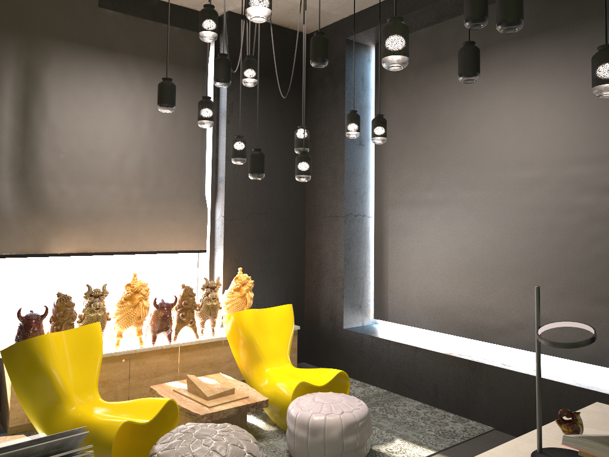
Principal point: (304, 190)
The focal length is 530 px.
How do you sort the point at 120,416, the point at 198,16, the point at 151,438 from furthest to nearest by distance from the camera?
the point at 198,16 > the point at 151,438 > the point at 120,416

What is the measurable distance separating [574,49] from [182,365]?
4.35 meters

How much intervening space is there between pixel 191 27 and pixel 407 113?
2.52 meters

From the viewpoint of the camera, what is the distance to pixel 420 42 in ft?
18.3

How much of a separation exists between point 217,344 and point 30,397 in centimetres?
192

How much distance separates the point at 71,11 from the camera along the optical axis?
194 inches

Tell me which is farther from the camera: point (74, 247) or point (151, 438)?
point (74, 247)

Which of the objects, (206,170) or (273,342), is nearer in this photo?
(273,342)

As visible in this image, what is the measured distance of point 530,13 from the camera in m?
4.61

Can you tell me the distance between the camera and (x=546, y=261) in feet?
14.4

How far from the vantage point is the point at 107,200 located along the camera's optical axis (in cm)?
508

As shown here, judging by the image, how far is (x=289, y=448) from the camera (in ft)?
11.9

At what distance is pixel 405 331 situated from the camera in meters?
5.60

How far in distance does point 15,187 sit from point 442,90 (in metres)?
4.12

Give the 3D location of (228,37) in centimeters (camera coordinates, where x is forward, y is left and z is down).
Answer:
(574, 83, -166)

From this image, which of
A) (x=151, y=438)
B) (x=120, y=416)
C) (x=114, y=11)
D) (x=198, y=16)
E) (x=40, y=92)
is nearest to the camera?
(x=120, y=416)

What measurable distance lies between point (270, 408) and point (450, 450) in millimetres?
1388

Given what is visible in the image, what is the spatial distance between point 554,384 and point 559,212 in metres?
1.35

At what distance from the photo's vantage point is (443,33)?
5.34m

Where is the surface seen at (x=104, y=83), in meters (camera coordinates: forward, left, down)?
(5.11, 1.94, -1.04)

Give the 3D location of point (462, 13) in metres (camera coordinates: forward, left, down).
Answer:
(5.14, -1.54, -1.73)

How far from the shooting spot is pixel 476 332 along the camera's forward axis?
488 cm

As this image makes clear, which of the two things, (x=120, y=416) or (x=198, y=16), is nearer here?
(x=120, y=416)
